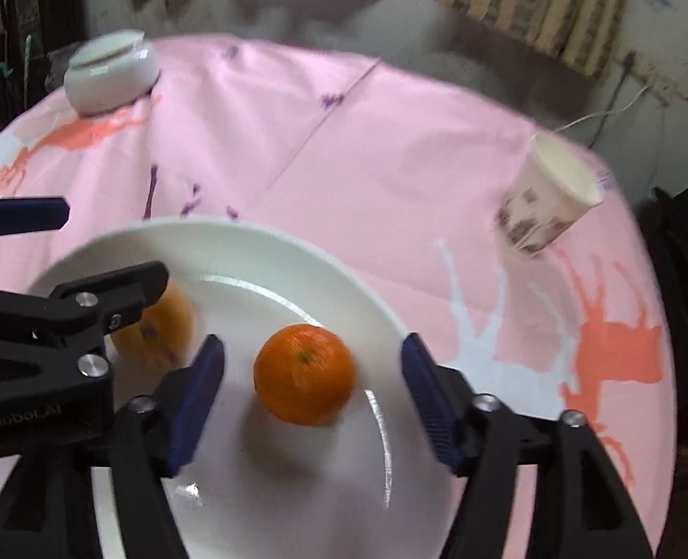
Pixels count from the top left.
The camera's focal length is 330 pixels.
Input: depth of point (123, 99)
Output: 11.1 in
Input: Report the point-to-point distance between point (467, 160) and point (123, 99).
Output: 16.1 in
Input: Compare the depth of point (558, 211) and point (228, 399). Which is farther?
Output: point (558, 211)
Input: Estimate the true distance between point (400, 310) and point (123, 276).
Output: 6.1 in
Input: Need depth of point (400, 310) from the camera.
Output: 7.8 in
Input: Give me the depth of point (123, 276).
Output: 3.6 in
